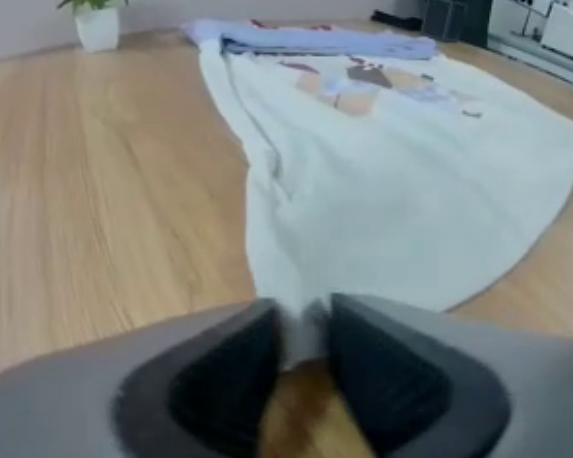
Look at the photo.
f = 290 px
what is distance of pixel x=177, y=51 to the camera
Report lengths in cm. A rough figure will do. Its depth is about 37 centimetres.
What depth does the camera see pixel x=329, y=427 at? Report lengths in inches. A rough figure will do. Close to 4 inches.
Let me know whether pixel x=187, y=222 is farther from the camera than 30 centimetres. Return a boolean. false
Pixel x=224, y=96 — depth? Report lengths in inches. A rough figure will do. I'd say 10 inches.
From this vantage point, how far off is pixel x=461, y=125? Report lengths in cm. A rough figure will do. Somewhere near 24 centimetres.
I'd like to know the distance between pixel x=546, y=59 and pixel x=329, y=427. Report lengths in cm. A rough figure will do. Around 168 centimetres, point to point.
